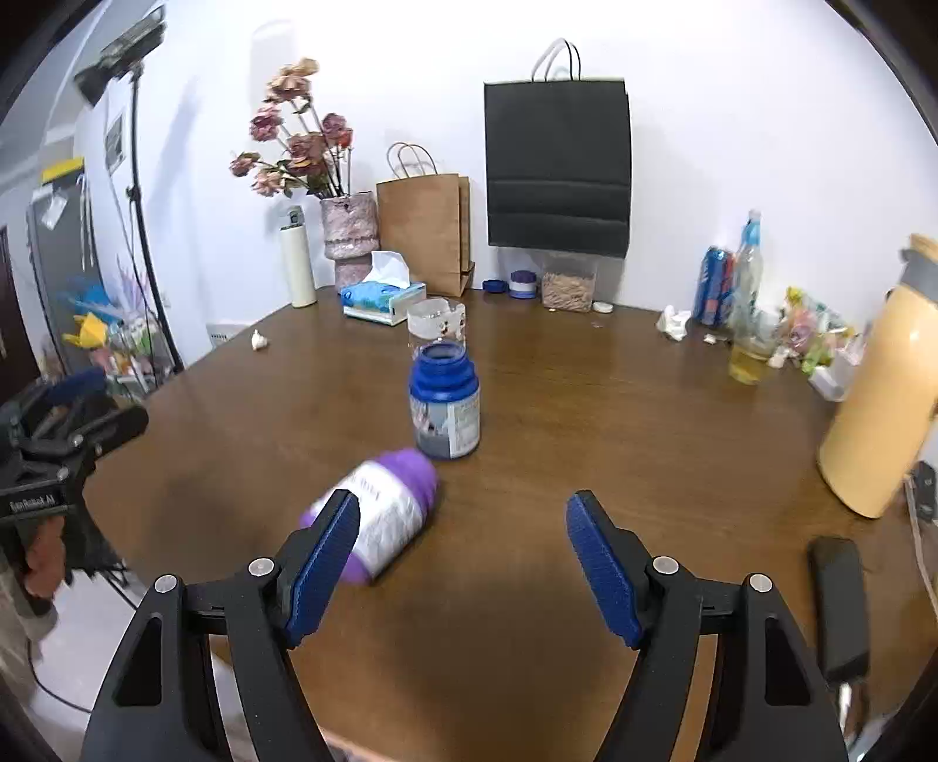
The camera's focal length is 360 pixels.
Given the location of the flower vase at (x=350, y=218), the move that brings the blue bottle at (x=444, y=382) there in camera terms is 22.9 cm left, 37.4 cm up and 38.6 cm forward.
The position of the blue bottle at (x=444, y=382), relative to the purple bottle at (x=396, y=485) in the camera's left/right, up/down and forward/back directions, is 3.0 cm right, 7.1 cm up and 6.1 cm forward.
